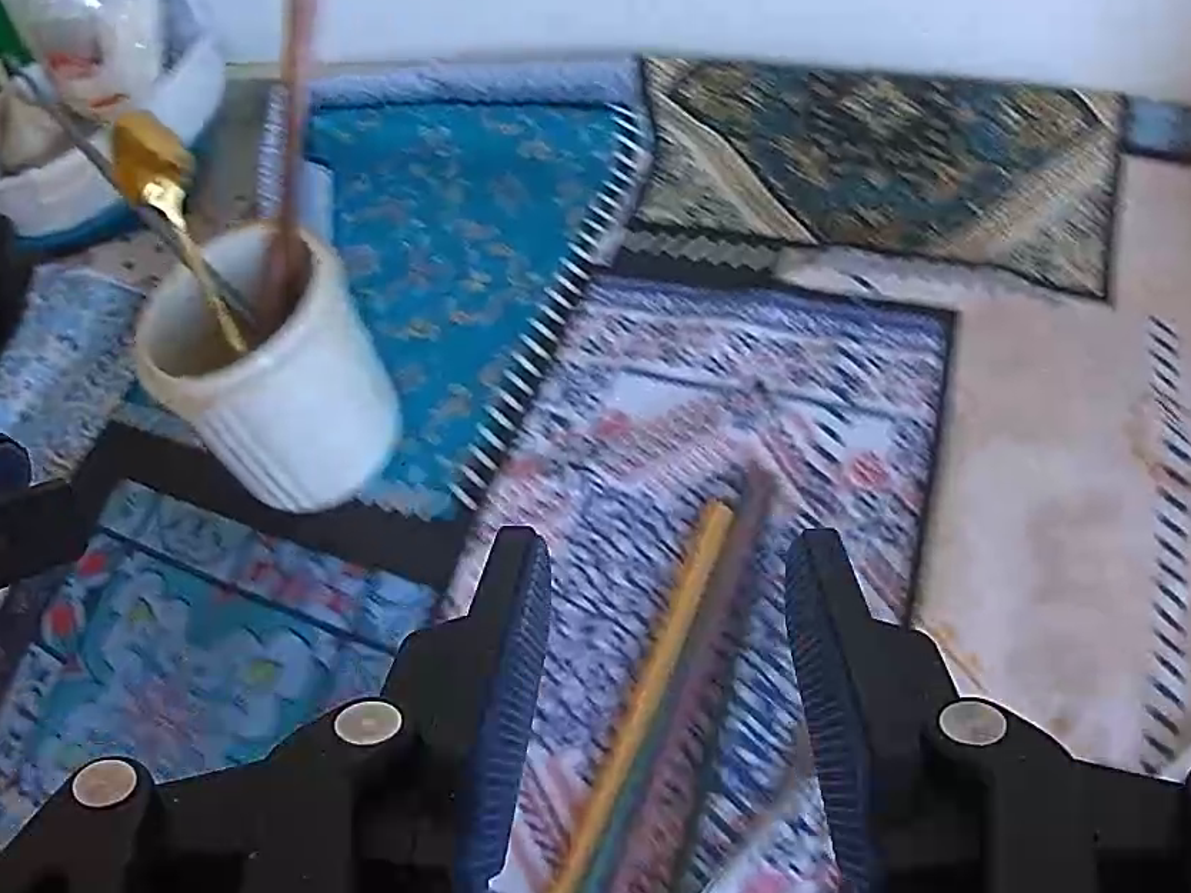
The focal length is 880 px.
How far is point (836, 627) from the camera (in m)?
0.094
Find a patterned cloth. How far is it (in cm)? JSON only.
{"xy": [980, 172], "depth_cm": 40.2}
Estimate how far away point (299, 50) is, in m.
0.302
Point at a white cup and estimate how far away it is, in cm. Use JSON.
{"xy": [297, 417], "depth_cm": 31.0}
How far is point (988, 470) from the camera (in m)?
0.324
